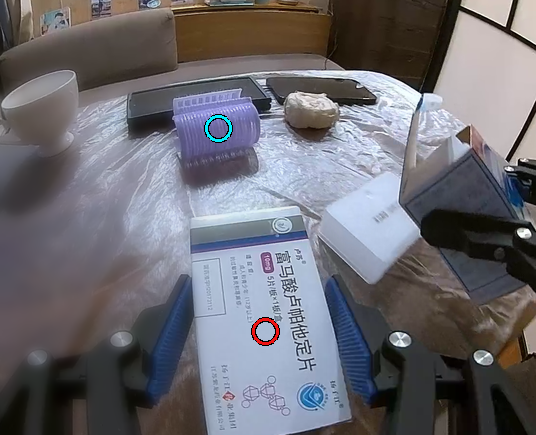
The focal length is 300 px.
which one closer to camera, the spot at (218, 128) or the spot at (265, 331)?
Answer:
The spot at (265, 331)
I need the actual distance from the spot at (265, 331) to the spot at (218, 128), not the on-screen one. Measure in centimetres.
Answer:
16.7 cm
